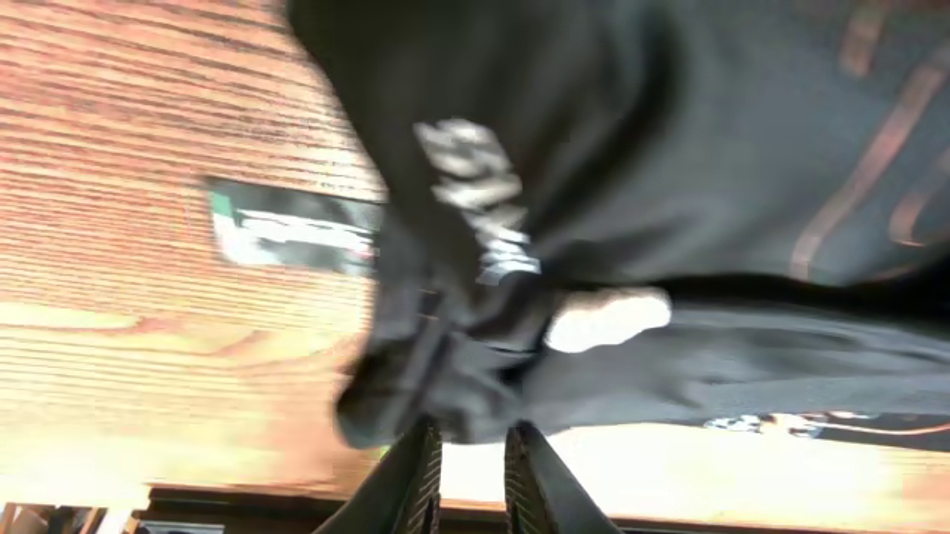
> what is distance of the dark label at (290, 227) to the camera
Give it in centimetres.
Depth: 13.4 cm.
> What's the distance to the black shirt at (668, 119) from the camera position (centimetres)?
10.4 cm or so.
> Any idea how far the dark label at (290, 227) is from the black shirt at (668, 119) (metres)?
My estimate is 0.100 m.
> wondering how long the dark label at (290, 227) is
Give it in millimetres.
I make the dark label at (290, 227) about 43 mm.
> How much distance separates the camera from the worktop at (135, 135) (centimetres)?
Its depth is about 11.2 cm.
